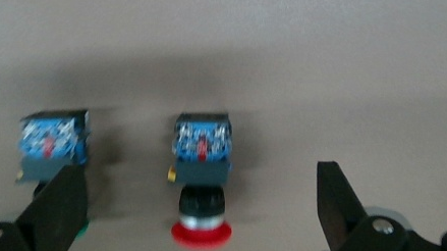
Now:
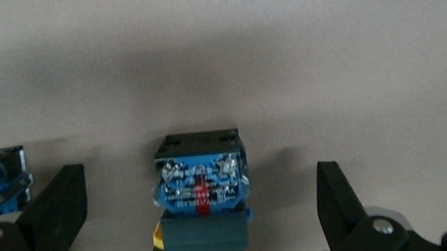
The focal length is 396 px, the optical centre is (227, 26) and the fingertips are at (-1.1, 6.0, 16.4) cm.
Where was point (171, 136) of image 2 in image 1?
[185, 112]
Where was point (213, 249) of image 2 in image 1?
[205, 183]
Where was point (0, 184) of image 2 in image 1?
[78, 129]
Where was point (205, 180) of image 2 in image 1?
[205, 139]
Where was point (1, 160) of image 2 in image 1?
[78, 115]
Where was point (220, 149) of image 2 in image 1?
[216, 122]
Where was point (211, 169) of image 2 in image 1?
[209, 133]
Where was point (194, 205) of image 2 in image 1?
[197, 154]
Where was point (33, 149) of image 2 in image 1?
[94, 112]
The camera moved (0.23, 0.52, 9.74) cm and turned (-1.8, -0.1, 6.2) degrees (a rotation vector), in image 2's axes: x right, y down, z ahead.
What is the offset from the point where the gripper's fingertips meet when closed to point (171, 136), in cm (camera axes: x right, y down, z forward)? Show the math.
In image 1: (185, 112)
Lens distortion: small
Without the rotation = (185, 112) rotated by (1.8, 0.1, -6.2) degrees = (195, 103)
Disparity in y = 103 − 136 = -33 px
Pixels from centre = 103 − 26 = 77 px
Depth = (focal length × move down − pixels from centre × move ahead) ÷ disparity = (396 × 0.52 − 77 × 9.74) ÷ (-33) = (205.92 − 749.98) ÷ (-33) = -544.06 ÷ (-33) = 16.5 cm
Right of the camera = (x − centre x) × depth ÷ focal length = (171 − 227) × 16.5 ÷ 396 = -2.3 cm
Down from the camera = (y − centre y) × depth ÷ focal length = (136 − 26) × 16.5 ÷ 396 = 4.6 cm
Offset = (right, down, depth) − fingertips = (-2.3, 4.6, 16.5) − (-1.1, 6.0, 16.4) = (-1.2, -1.4, 0.1) cm
If I closed now, would that point be between the fingertips? maybe
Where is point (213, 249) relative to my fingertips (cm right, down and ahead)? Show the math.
In image 1: (205, 183)
Lens distortion: small
Without the rotation = (205, 183) rotated by (1.8, 0.1, -6.2) degrees = (222, 170)
Disparity in y = 170 − 249 = -79 px
Pixels from centre = 170 − 26 = 144 px
Depth = (focal length × move down − pixels from centre × move ahead) ÷ disparity = (396 × 0.52 − 144 × 9.74) ÷ (-79) = (205.92 − 1402.56) ÷ (-79) = -1196.64 ÷ (-79) = 15.1 cm
Right of the camera = (x − centre x) × depth ÷ focal length = (213 − 227) × 15.1 ÷ 396 = -0.5 cm
Down from the camera = (y − centre y) × depth ÷ focal length = (249 − 26) × 15.1 ÷ 396 = 8.5 cm
Offset = (right, down, depth) − fingertips = (-0.5, 8.5, 15.1) − (-1.1, 6.0, 16.4) = (0.6, 2.5, -1.3) cm
If I closed now, would that point be between the fingertips? no
